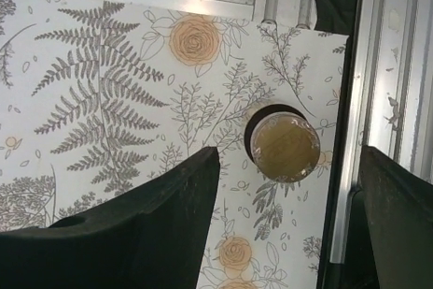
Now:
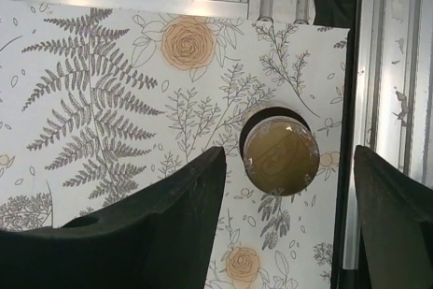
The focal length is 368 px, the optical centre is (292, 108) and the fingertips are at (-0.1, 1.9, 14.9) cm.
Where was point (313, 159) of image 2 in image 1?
[314, 151]
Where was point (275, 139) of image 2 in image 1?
[282, 131]
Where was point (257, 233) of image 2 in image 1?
[250, 224]
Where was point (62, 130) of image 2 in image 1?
[70, 116]
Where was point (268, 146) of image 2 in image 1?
[275, 137]
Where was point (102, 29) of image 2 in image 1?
[113, 22]
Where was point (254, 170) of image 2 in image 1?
[261, 158]
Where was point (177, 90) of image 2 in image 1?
[182, 84]
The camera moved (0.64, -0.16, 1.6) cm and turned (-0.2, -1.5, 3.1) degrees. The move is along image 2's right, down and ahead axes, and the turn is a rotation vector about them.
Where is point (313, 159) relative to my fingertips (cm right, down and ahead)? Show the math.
Same point in image 1: (314, 151)
Lens distortion: small
Corrected for the turn = (314, 151) rotated by (0.2, 1.5, -3.1) degrees = (326, 148)
Disparity in x = 326 - 313 = 13 px
Pixels from centre = 326 - 292 = 34 px
Depth = (focal length * move right - pixels from centre * move ahead) / disparity = (368 * 0.64 - 34 * 1.6) / 13 = (235.52 - 54.4) / 13 = 181.12 / 13 = 13.9 cm
Right of the camera = (x - centre x) * depth / focal length = (313 - 292) * 13.9 / 368 = 0.8 cm
Down from the camera = (y - centre y) * depth / focal length = (159 - 108) * 13.9 / 368 = 1.9 cm
From the fingertips = (right, down, depth) - fingertips = (0.8, 1.9, 13.9) - (-0.1, 1.9, 14.9) = (0.9, 0.0, -1.0) cm
Is that point where the fingertips would close? yes
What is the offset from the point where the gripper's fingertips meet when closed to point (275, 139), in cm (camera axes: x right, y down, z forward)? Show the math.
Same point in image 1: (282, 131)
Lens distortion: small
Corrected for the turn = (282, 131) rotated by (0.2, 1.5, -3.1) degrees = (293, 130)
Disparity in x = 293 - 275 = 18 px
Pixels from centre = 293 - 292 = 1 px
Depth = (focal length * move right - pixels from centre * move ahead) / disparity = (368 * 0.64 - 1 * 1.6) / 18 = (235.52 - 1.6) / 18 = 233.92 / 18 = 13.0 cm
Right of the camera = (x - centre x) * depth / focal length = (275 - 292) * 13.0 / 368 = -0.6 cm
Down from the camera = (y - centre y) * depth / focal length = (139 - 108) * 13.0 / 368 = 1.1 cm
From the fingertips = (right, down, depth) - fingertips = (-0.6, 1.1, 13.0) - (-0.1, 1.9, 14.9) = (-0.5, -0.8, -1.9) cm
Is that point where the fingertips would close? no
